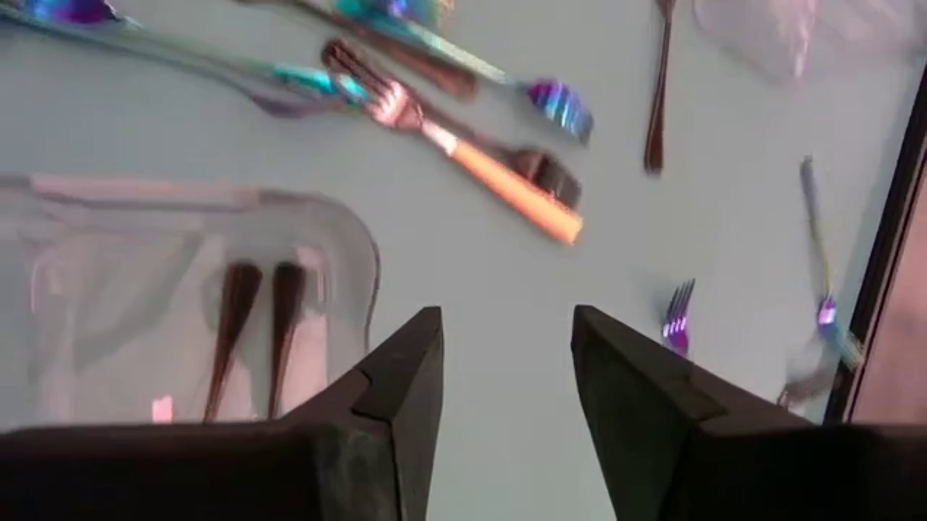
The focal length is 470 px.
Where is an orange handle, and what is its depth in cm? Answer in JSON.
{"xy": [539, 207], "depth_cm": 33.4}
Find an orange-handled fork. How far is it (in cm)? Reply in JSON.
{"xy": [394, 109], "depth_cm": 30.2}
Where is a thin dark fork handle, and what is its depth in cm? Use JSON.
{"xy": [655, 135], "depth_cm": 38.9}
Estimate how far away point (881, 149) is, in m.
0.508
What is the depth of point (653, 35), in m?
0.389
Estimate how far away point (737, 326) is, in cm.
42.7
